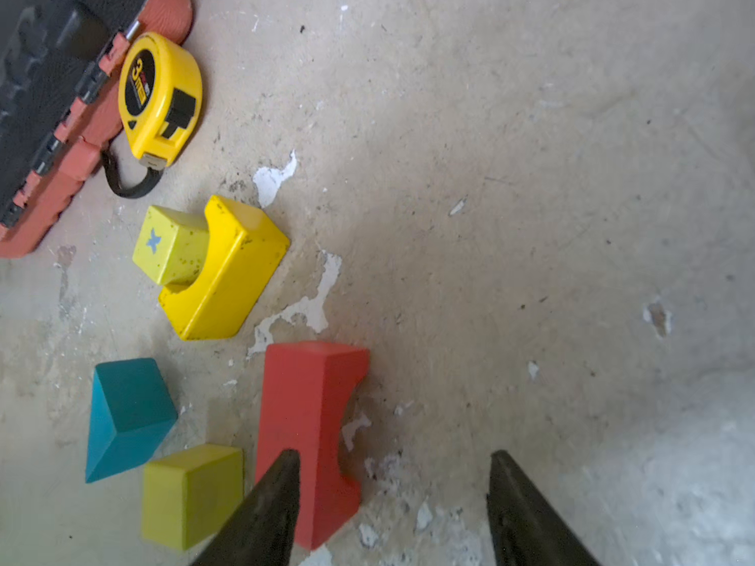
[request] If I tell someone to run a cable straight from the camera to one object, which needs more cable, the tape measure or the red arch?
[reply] The tape measure
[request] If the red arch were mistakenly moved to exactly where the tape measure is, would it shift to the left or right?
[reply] Left
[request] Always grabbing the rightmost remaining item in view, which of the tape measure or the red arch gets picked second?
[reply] The tape measure
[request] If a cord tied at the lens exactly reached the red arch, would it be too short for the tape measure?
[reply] Yes
